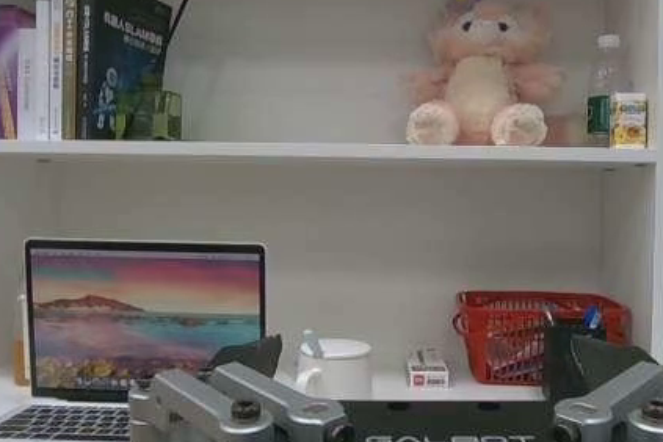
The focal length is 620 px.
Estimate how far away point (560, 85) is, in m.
0.938
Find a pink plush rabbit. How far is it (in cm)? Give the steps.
Pixel: (488, 85)
Opposite edges: (436, 66), (562, 77)
Apparent size = √((562 - 436)² + (77 - 66)²) = 126 px
Real size ≈ 19.8 cm
Distance = focal length · real size / apparent size = 620 · 19.8 / 126 = 97.4 cm
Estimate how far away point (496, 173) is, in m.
1.067
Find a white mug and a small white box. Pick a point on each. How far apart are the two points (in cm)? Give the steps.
White mug: pixel (337, 375), depth ≈ 69.6 cm
Small white box: pixel (425, 365), depth ≈ 92.6 cm
Difference in the image plane ≈ 12.0 cm
Depth difference = 92.6 - 69.6 = 23.0 cm
Distance = √(difference in the image plane² + depth difference²) = √(12.0² + 23.0²) = 25.9 cm
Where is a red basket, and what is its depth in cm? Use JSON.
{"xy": [502, 323], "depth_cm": 88.7}
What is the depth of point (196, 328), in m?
0.757
